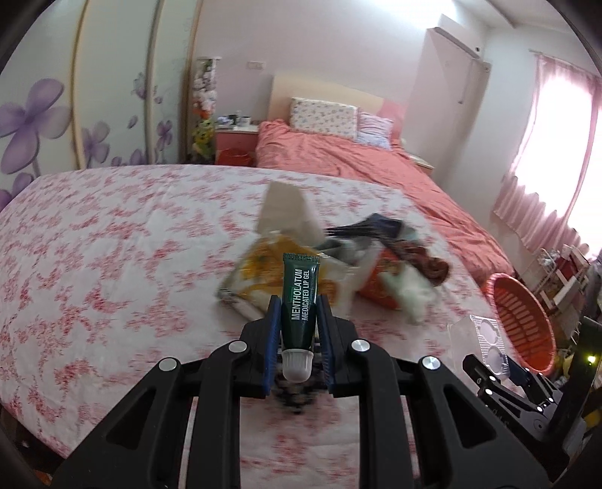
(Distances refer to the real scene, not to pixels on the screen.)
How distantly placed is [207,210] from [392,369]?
1.151 ft

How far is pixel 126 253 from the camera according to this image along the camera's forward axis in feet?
0.80

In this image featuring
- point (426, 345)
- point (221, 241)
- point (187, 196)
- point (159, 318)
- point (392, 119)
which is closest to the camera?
point (159, 318)

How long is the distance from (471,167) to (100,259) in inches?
137.67

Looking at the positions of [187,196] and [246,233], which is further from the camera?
[187,196]

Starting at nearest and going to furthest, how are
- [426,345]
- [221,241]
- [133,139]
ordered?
[426,345] < [221,241] < [133,139]

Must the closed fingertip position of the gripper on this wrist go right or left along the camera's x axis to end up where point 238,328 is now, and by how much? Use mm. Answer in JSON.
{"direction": "left", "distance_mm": 59}

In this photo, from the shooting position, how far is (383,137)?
2171 mm

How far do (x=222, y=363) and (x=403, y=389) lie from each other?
59 mm

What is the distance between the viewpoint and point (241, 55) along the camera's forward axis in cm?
167.3

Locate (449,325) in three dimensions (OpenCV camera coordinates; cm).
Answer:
(20.0, 10.7, 25.2)

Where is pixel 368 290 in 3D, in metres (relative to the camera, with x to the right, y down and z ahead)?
(0.078, 0.051, 0.253)

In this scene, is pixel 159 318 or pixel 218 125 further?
pixel 218 125

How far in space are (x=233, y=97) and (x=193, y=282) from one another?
2.38 metres

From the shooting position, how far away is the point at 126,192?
35.3cm

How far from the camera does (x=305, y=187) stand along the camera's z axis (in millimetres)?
474

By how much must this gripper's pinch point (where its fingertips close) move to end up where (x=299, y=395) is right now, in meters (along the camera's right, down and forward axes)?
(0.000, 0.083, 0.025)

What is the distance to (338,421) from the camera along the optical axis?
0.15 metres

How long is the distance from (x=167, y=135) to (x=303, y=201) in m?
2.02

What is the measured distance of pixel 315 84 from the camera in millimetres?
1914

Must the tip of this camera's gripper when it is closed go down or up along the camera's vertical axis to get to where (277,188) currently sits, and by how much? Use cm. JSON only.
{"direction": "up", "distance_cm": 10.6}

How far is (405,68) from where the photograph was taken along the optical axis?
1.87 metres

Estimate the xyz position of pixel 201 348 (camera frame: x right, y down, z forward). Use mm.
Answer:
(-90, 94, 183)

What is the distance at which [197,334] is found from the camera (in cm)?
19.2

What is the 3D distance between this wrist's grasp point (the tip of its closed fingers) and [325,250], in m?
0.10

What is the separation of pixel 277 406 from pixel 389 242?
217mm
